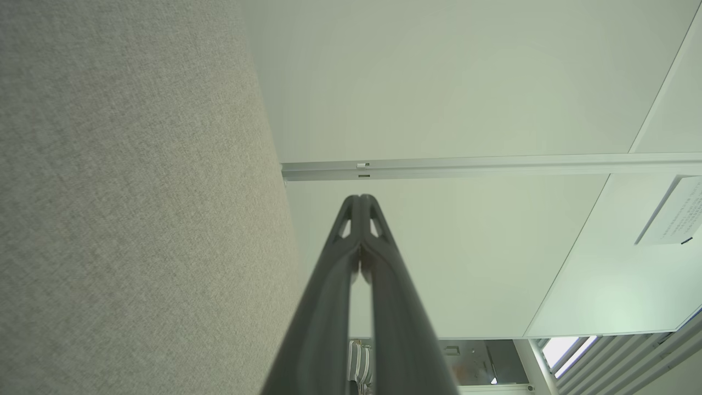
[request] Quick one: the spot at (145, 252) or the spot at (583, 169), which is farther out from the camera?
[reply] the spot at (583, 169)
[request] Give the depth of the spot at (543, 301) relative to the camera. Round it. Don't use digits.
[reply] ninety-seven centimetres
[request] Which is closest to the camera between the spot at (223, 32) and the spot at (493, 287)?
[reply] the spot at (223, 32)
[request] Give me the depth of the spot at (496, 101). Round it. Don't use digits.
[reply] sixty-one centimetres
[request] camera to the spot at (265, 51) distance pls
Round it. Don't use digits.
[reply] sixty-one centimetres
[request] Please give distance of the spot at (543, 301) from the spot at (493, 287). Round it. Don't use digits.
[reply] twenty-one centimetres
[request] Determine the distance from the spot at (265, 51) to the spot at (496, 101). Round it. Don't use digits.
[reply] fifty-four centimetres
